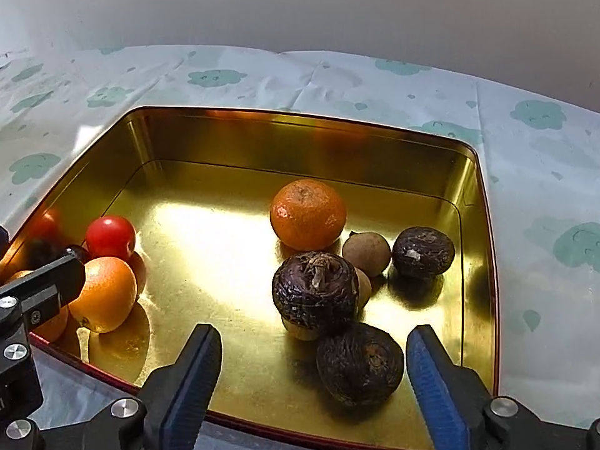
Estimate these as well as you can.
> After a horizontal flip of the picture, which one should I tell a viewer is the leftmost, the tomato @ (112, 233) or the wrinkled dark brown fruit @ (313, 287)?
the wrinkled dark brown fruit
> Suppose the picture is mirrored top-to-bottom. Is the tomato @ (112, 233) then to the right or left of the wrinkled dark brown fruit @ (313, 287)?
left
